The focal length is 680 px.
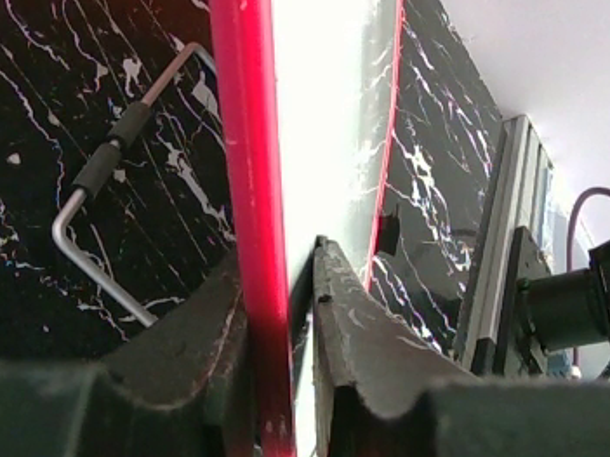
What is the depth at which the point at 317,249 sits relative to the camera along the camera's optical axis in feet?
0.47

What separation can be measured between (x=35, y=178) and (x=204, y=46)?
0.459 feet

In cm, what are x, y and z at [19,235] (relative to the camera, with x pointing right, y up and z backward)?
(-10.3, -0.2, -24.3)

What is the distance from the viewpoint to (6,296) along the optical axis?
23.2 centimetres

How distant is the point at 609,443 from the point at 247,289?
2.84 inches

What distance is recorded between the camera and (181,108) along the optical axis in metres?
0.33

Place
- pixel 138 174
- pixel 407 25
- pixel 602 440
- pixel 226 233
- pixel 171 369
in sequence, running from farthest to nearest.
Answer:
pixel 407 25 > pixel 226 233 > pixel 138 174 > pixel 171 369 > pixel 602 440

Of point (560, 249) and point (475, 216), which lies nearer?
point (475, 216)

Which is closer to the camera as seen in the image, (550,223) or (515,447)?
(515,447)

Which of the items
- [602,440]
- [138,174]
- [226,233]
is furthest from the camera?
[226,233]

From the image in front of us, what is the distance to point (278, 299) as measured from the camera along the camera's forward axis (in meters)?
0.10

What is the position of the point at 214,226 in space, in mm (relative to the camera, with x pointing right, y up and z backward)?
(-44, 1, -326)

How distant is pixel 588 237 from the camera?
907mm

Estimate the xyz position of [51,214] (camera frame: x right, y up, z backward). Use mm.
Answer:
(-96, 5, -255)

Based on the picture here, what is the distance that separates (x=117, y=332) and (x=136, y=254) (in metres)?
0.03

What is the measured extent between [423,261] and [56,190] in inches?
11.82

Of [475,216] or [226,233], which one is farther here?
[475,216]

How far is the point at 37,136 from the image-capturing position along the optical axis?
0.847ft

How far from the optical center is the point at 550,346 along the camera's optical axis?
59.5cm

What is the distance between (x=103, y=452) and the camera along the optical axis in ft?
0.14

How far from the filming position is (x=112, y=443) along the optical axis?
0.146 feet

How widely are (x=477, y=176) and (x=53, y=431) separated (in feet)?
2.06

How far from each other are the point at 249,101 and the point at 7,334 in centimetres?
18.2
